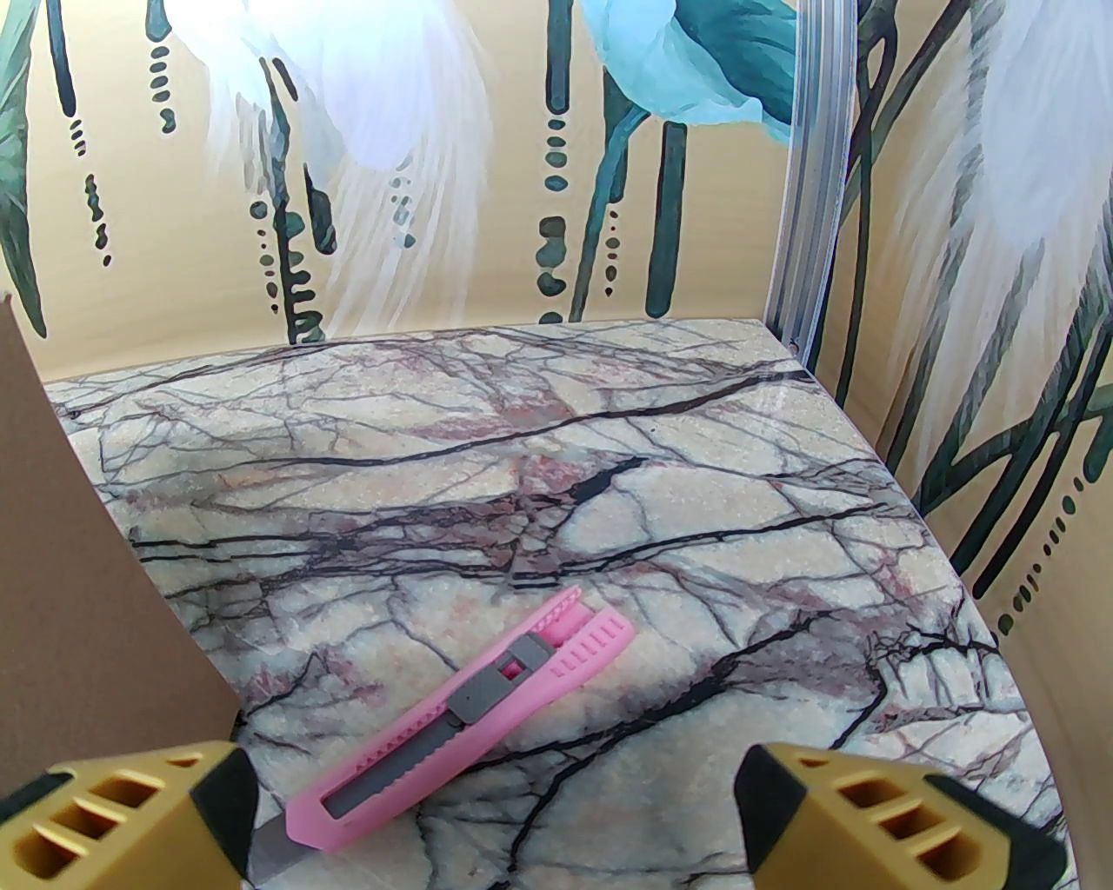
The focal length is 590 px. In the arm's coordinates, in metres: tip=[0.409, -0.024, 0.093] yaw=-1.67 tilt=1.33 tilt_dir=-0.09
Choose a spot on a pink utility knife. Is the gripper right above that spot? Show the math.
Pink utility knife: at (462, 722)
Spot straight below the gripper: (513, 839)
Offset right in the picture ≈ -0.016 m
Offset up in the picture ≈ 0.040 m
Picture right, in the arm's axes = (cos(yaw), sin(yaw)) = (cos(-1.67), sin(-1.67)) = (-0.099, -0.995)
Picture up, in the arm's axes = (-sin(yaw), cos(yaw)) = (0.995, -0.099)
Move = offset right × picture right + offset up × picture up = -0.016 × (-0.099, -0.995) + 0.040 × (0.995, -0.099) = (0.041, 0.012) m
Target = tip + move = (0.409, -0.024) + (0.041, 0.012) = (0.450, -0.012) m
Distance to move = √(0.041² + 0.012²) = 0.043 m
Lined up (within 0.02 m)? 0.043 ≥ 0.02, so no
